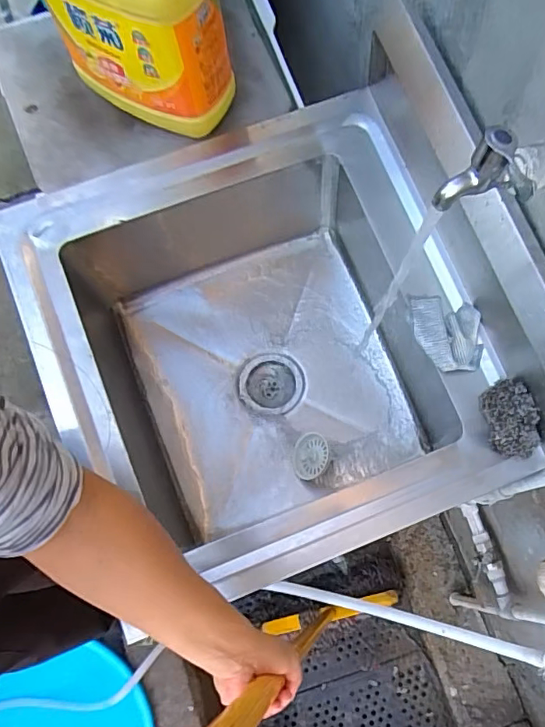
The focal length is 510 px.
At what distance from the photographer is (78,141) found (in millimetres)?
811

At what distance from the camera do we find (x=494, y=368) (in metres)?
0.649

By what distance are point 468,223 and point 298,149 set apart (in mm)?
272

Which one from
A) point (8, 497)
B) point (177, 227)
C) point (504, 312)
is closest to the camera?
point (8, 497)

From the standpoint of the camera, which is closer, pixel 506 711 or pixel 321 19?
pixel 321 19

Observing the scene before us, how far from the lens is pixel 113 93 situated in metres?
0.772

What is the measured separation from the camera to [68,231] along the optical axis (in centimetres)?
74.6

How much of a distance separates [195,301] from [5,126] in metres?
1.169

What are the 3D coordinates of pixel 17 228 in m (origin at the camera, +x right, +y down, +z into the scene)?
(-0.320, -0.159, 0.751)

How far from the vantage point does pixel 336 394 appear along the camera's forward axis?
0.847 meters

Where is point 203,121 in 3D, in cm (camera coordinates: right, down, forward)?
(-8.1, -30.7, 76.2)

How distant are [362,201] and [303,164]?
102mm

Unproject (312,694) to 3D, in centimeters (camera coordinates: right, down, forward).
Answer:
(10.6, 86.7, 119.5)

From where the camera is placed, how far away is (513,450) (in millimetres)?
587

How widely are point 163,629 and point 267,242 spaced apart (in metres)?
0.652

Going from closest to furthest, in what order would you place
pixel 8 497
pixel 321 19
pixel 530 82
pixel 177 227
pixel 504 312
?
1. pixel 8 497
2. pixel 530 82
3. pixel 504 312
4. pixel 177 227
5. pixel 321 19

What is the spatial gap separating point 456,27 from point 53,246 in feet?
1.850

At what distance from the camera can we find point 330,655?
1.205 meters

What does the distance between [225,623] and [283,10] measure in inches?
40.83

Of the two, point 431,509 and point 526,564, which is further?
point 526,564

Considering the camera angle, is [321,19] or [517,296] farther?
[321,19]

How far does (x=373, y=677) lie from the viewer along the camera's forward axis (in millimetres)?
1189

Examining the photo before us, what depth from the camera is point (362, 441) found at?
2.677 ft
